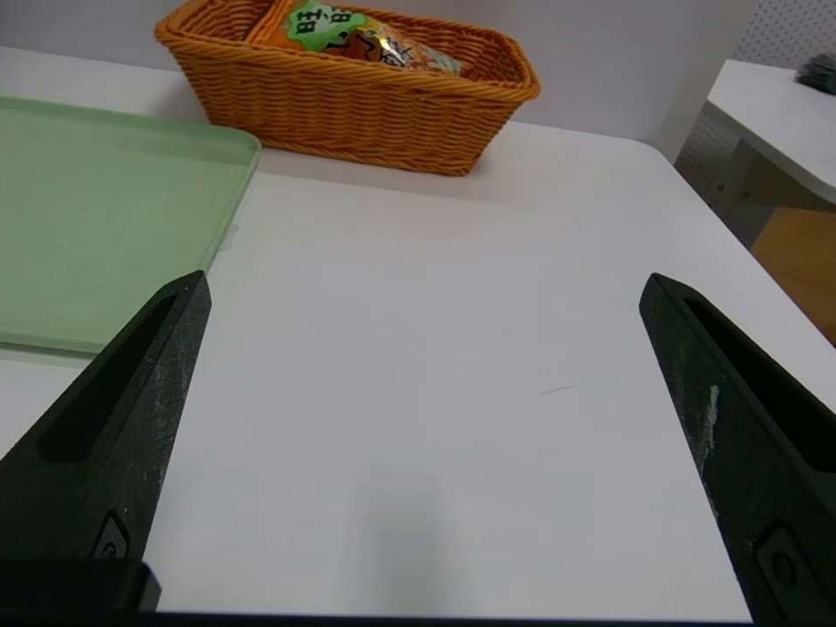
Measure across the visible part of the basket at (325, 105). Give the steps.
Real size ~ 25.2 cm
Edge pixels: (175, 57), (516, 108)
Apparent size = sqrt((516 - 175)**2 + (108 - 57)**2) = 345 px
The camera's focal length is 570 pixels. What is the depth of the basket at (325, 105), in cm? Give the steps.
Distance = focal length * real size / apparent size = 570 * 25.2 / 345 = 41.6 cm
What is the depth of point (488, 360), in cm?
30.5
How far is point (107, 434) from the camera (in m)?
0.075
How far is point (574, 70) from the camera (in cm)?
57.9
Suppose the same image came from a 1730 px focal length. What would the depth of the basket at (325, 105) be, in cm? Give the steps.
Distance = focal length * real size / apparent size = 1730 * 25.2 / 345 = 126.4 cm
